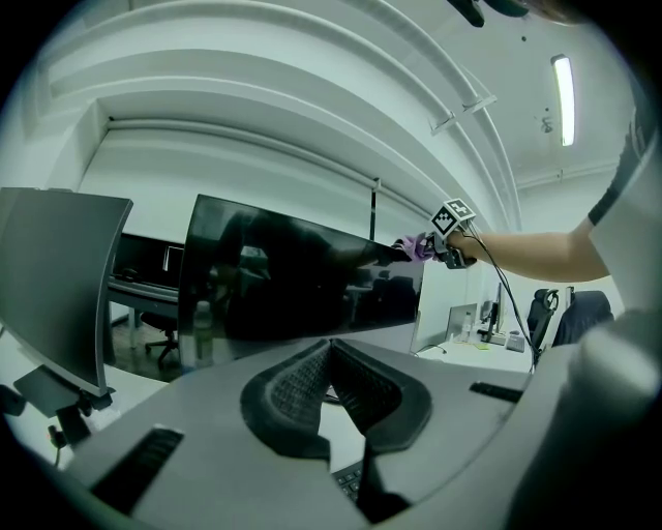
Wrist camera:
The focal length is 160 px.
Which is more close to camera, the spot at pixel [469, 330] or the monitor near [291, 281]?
the monitor near [291, 281]
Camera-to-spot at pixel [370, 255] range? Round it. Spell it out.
fifteen inches
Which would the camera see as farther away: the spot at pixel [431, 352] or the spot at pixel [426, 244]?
the spot at pixel [431, 352]
